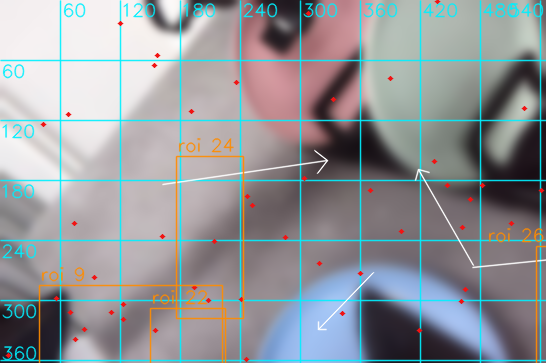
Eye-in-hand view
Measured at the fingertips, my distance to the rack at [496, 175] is 37.7 centimeters.
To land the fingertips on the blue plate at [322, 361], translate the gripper 9.5 centimeters to the right, 22.2 centimeters down and 23.5 centimeters forward.
